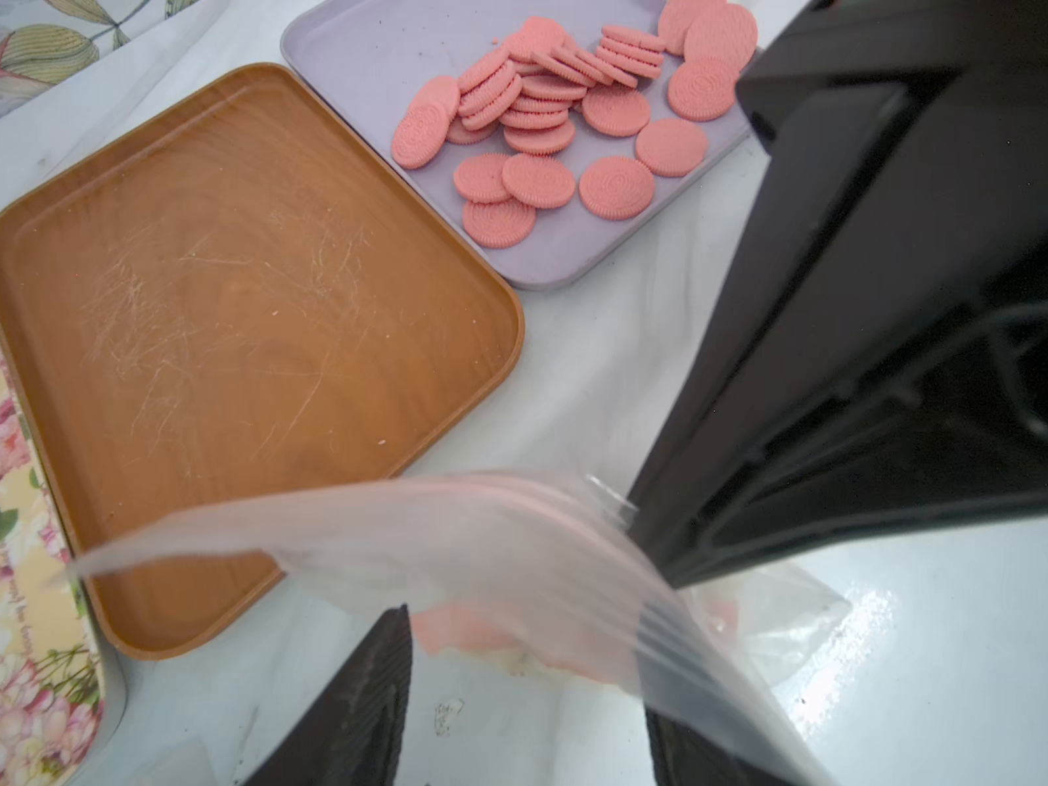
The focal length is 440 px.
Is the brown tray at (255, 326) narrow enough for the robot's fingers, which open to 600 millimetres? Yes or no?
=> yes
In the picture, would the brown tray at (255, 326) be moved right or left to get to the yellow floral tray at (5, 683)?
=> left
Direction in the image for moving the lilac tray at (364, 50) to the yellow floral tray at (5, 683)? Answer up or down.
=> down
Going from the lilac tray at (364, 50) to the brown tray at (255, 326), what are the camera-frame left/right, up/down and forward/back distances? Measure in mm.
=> left: 29 millimetres / down: 201 millimetres / back: 85 millimetres
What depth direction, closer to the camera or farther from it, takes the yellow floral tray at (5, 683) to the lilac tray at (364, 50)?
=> farther
